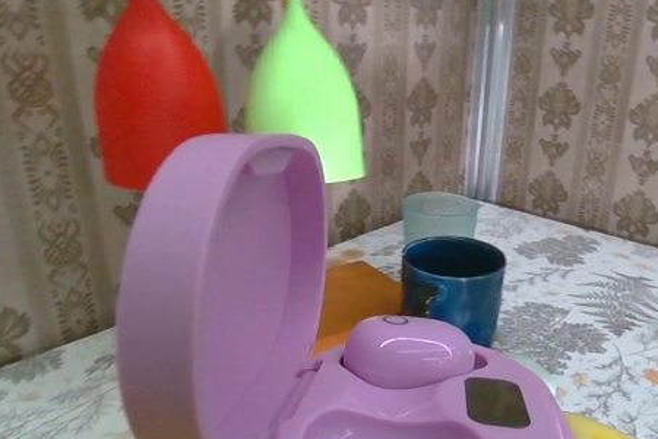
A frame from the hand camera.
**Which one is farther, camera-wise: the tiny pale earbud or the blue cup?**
The blue cup.

